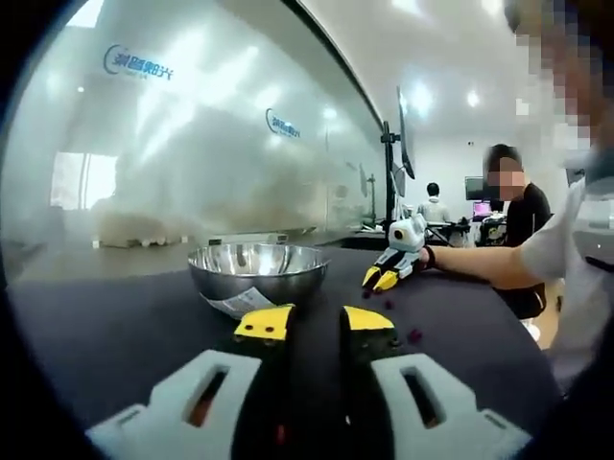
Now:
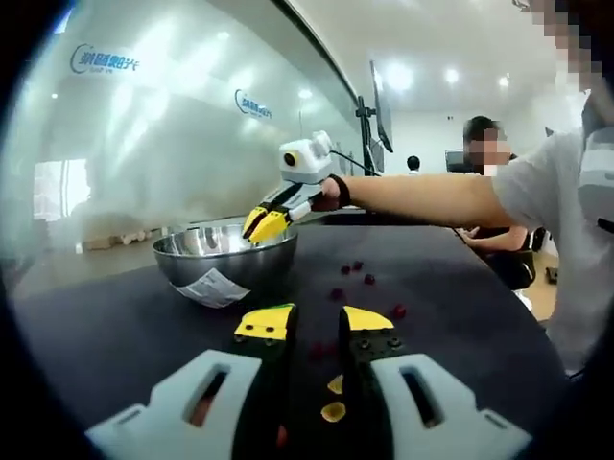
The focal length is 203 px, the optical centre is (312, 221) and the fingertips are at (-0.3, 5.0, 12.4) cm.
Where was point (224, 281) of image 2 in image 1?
[262, 299]
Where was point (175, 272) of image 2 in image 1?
[208, 286]
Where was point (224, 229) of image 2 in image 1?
[256, 248]
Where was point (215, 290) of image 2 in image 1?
[250, 306]
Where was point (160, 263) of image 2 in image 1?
[193, 275]
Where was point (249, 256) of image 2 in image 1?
[285, 279]
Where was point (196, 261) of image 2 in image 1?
[230, 278]
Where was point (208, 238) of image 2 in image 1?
[239, 255]
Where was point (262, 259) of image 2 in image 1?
[296, 282]
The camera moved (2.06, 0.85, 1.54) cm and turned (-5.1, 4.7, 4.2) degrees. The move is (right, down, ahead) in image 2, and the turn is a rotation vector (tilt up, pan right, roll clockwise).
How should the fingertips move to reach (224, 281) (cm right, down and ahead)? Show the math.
In image 1: (262, 299)
Lens distortion: too large to triangulate
Depth ≈ 17.4 cm
Right of the camera ≈ -8.4 cm
Down from the camera ≈ 5.7 cm
Offset = (right, down, depth) - fingertips = (-8.4, 5.7, 17.4) - (-0.3, 5.0, 12.4) = (-8.1, 0.7, 5.0) cm
Would closing now pinch that exact spot? no
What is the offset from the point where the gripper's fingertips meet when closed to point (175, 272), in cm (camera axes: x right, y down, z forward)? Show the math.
In image 1: (208, 286)
Lens distortion: too large to triangulate
Depth ≈ 16.6 cm
Right of the camera ≈ -13.9 cm
Down from the camera ≈ 5.2 cm
Offset = (right, down, depth) - fingertips = (-13.9, 5.2, 16.6) - (-0.3, 5.0, 12.4) = (-13.6, 0.2, 4.2) cm
Would closing now pinch that exact spot? no
